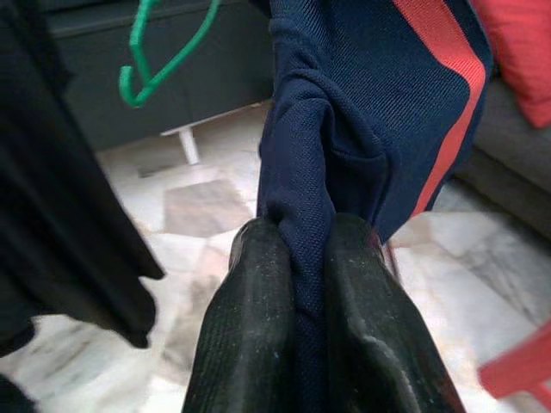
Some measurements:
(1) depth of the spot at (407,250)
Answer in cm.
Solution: 92.5 centimetres.
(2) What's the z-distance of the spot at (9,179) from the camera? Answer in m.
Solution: 0.357 metres.
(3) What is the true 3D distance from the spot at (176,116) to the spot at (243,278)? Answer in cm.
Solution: 98.7 centimetres.
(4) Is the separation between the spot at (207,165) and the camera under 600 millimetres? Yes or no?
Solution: No.
